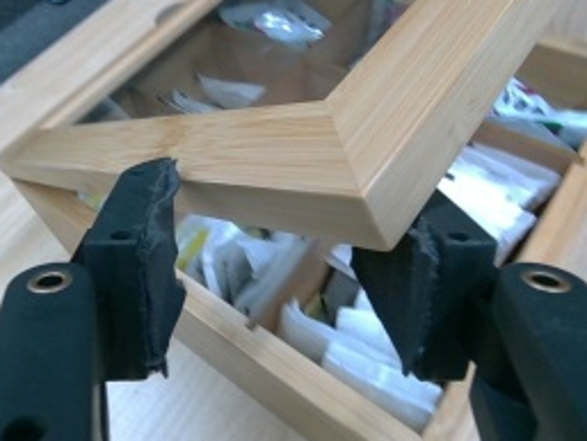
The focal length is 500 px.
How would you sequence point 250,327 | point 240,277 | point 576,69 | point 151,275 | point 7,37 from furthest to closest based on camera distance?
point 7,37, point 576,69, point 240,277, point 250,327, point 151,275

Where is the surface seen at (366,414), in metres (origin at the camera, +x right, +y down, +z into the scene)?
(0.023, 0.064, 0.168)

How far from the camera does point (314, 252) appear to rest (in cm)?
20.9

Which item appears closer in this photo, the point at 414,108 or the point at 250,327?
the point at 414,108

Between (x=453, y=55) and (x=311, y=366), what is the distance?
11.8 cm

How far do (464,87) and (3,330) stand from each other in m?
0.085

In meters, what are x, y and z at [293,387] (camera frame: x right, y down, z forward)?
(-0.001, 0.058, 0.174)

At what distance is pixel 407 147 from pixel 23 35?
1.830 meters

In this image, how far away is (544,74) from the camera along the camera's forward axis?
0.280 meters

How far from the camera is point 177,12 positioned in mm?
292

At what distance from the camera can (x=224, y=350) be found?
20.3 centimetres

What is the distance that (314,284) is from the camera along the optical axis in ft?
0.725

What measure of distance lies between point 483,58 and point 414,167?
0.028 meters

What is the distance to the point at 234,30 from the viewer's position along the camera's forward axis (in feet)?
0.946

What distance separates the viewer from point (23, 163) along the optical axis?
0.211 m

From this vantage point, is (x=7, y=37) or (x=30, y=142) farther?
(x=7, y=37)

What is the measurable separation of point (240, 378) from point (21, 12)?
1866mm

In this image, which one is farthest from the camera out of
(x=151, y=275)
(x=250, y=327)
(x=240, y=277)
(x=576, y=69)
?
(x=576, y=69)

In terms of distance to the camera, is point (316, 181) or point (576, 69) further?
point (576, 69)

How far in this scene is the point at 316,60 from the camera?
270 millimetres

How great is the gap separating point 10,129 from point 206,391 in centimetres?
26.2

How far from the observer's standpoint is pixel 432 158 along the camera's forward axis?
91 mm

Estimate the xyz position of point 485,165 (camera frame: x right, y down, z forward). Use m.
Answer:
(0.090, -0.026, 0.247)
